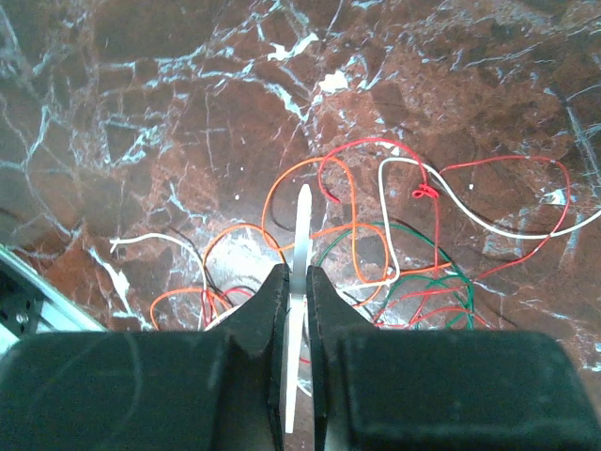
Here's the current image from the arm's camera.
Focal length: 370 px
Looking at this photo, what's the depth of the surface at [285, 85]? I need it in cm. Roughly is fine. That's 29 centimeters.
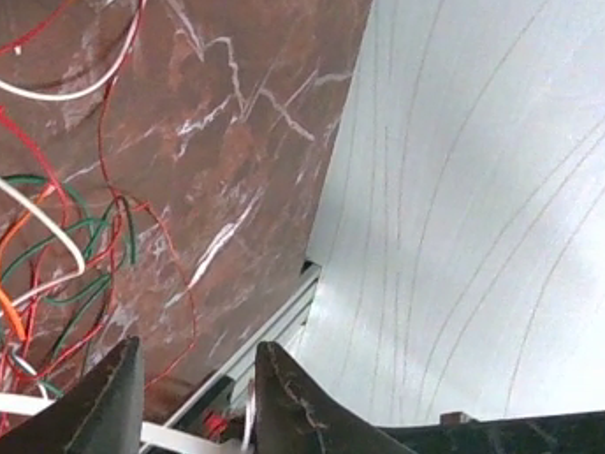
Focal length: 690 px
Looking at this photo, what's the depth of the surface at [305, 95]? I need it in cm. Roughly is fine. That's 51 centimeters.
